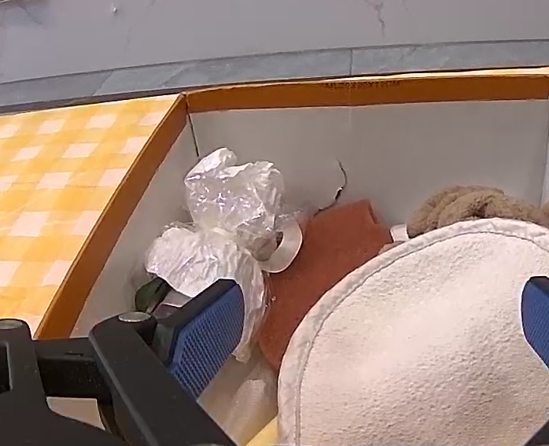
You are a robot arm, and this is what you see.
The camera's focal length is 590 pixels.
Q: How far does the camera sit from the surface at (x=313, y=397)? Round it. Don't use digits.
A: nine inches
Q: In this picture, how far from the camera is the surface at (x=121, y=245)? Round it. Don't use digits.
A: ten inches
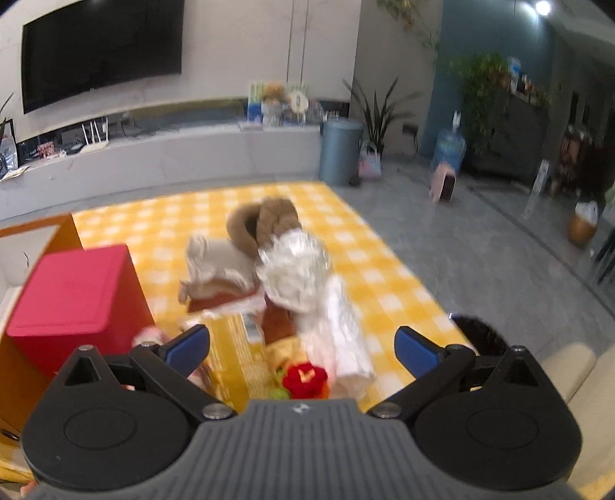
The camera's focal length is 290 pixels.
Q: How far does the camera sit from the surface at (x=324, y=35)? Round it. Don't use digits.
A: fifty-eight inches
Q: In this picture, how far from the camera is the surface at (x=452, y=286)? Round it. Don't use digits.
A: forty-one inches
